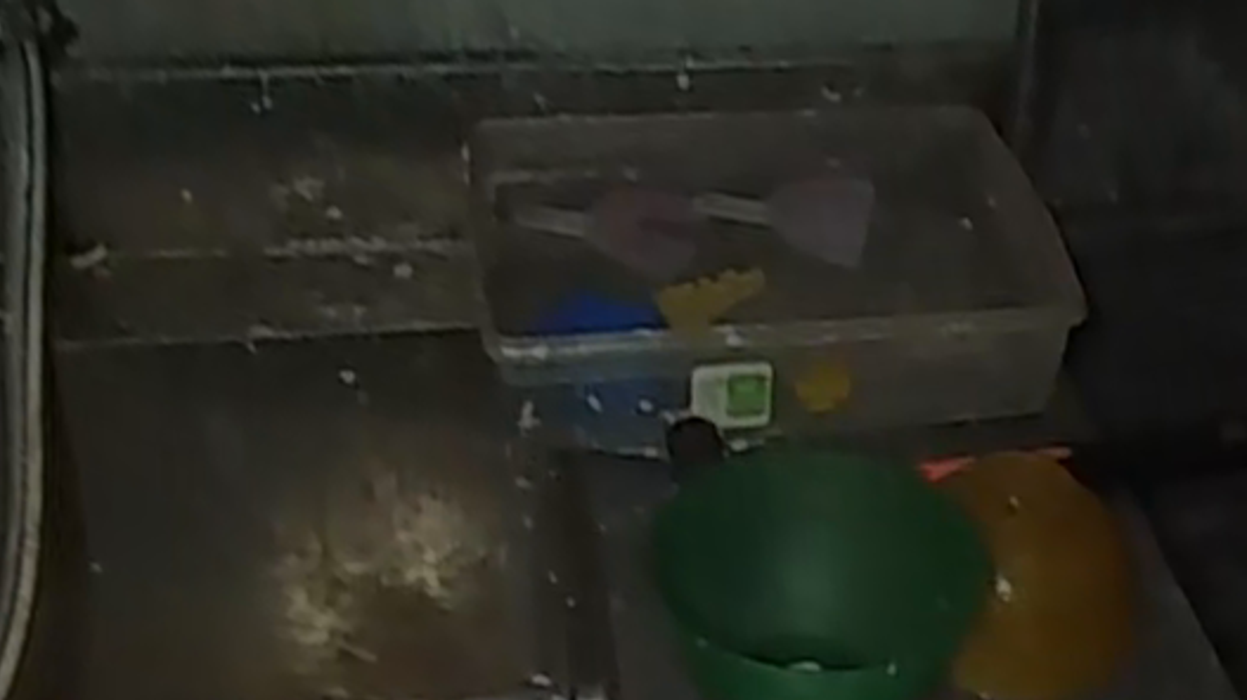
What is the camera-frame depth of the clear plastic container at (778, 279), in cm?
82.4
